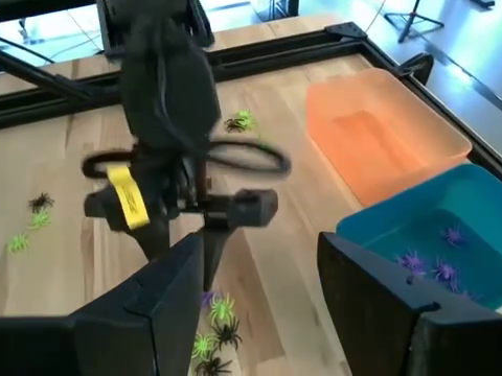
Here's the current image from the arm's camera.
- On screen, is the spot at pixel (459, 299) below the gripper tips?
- yes
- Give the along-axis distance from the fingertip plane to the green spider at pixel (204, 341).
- 15.6 cm
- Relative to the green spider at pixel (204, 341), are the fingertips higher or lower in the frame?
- higher
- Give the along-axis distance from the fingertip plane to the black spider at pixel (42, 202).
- 31.7 cm
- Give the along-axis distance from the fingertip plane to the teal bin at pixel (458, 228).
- 24.5 cm
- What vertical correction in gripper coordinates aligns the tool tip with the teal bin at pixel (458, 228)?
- 12.1 cm down
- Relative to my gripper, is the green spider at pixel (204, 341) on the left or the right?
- left
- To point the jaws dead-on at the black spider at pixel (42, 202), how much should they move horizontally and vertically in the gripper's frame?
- 26.6 cm to the left / 12.0 cm down
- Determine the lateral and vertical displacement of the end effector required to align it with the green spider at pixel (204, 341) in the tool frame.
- 3.9 cm to the left / 19.6 cm down
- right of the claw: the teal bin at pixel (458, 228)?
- yes
